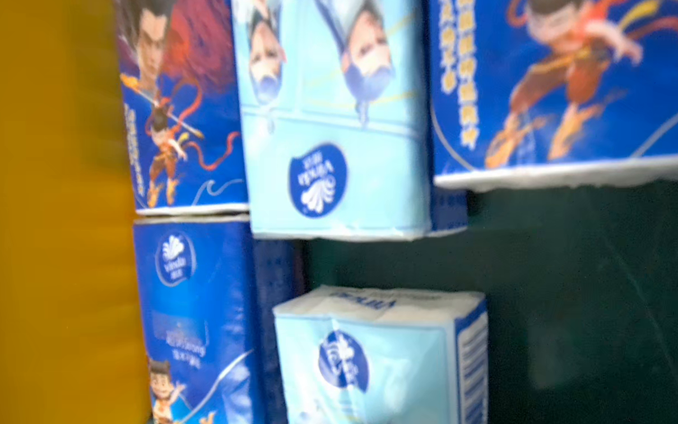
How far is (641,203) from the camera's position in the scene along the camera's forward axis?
6.9 cm

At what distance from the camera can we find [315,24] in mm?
88

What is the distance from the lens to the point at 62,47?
16.1 centimetres

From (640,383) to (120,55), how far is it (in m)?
0.166

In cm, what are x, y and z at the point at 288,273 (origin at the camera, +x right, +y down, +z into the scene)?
(-1.4, 1.8, 11.9)

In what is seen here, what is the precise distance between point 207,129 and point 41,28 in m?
0.086

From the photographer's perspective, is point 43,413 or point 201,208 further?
point 43,413

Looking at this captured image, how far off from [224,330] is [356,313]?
0.138 ft

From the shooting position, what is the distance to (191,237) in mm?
117

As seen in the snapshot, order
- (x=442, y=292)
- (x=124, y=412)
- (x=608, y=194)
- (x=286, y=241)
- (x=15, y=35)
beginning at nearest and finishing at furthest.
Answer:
(x=608, y=194), (x=442, y=292), (x=286, y=241), (x=15, y=35), (x=124, y=412)

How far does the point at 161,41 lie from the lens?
0.399 feet

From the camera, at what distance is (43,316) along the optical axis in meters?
0.151

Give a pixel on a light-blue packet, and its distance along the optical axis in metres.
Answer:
(388, 366), 0.080 metres

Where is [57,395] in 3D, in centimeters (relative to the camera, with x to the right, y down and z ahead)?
(-10.2, 6.4, 15.4)

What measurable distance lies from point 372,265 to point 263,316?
34mm

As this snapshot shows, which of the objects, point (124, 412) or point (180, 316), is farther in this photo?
point (124, 412)

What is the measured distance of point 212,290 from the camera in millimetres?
112

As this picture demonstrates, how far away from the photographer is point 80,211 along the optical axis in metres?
0.162
